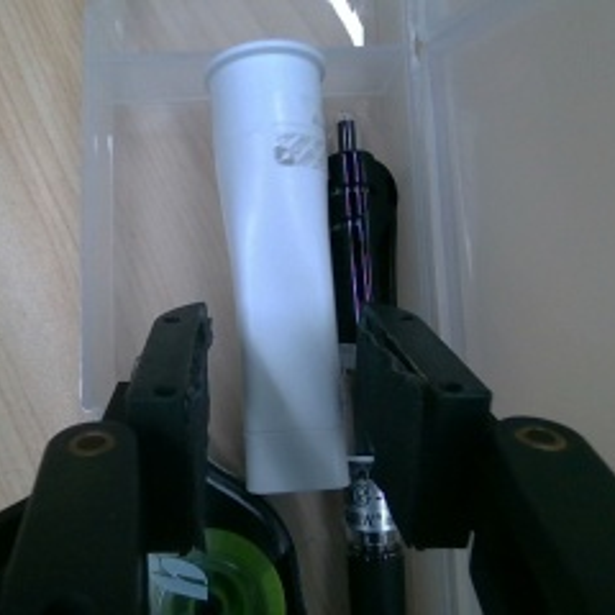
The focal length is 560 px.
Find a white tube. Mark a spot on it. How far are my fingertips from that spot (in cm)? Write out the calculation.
Where the fingertips would meet: pixel (281, 339), depth ≈ 11.2 cm
White tube: pixel (267, 73), depth ≈ 11.0 cm
Ahead = object depth − fingertip depth = 11.0 − 11.2 = -0.2 cm
Right of the fingertips ≈ -0.3 cm
Down from the fingertips ≈ -5.3 cm
Total distance = √(ahead² + right² + down²) = √((-0.2)² + (-0.3)² + (-5.3)²) = 5.3 cm
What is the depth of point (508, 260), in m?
0.134
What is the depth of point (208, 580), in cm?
10.6
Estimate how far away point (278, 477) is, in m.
0.089
